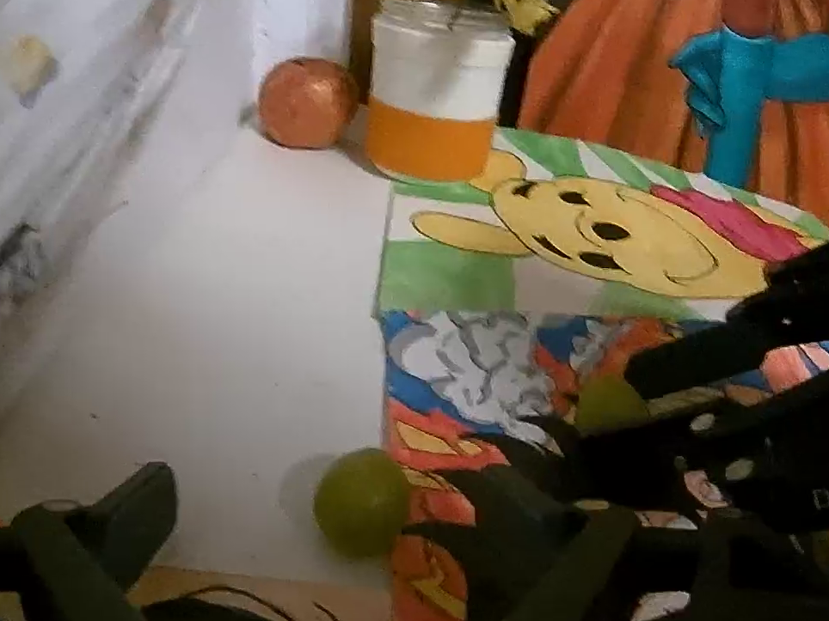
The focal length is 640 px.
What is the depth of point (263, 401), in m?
0.213
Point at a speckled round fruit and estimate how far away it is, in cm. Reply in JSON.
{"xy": [364, 490], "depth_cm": 16.0}
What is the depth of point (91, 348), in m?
0.223
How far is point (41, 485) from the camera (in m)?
0.169
